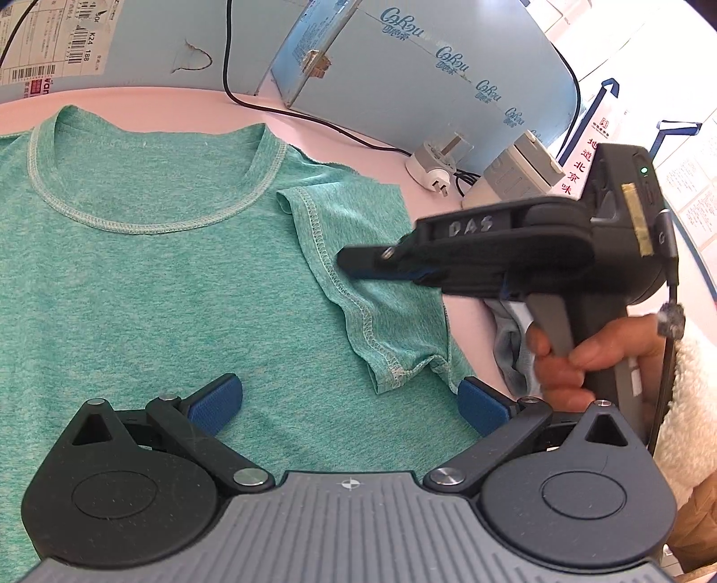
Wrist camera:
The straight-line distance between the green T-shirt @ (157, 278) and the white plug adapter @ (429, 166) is thirty-three centimetres.
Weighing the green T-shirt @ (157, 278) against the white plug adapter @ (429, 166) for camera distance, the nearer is the green T-shirt.
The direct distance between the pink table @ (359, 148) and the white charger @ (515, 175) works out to twenty centimetres.
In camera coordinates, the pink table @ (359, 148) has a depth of thirty-six centimetres.
